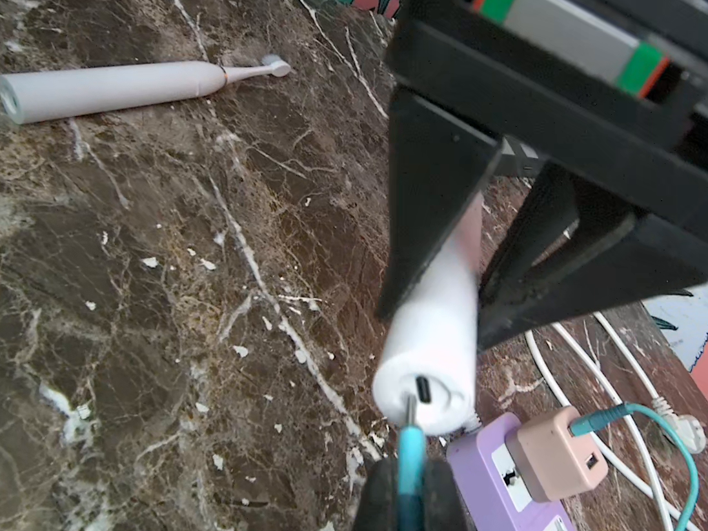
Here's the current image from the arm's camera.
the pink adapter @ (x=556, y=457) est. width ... 4.9 cm
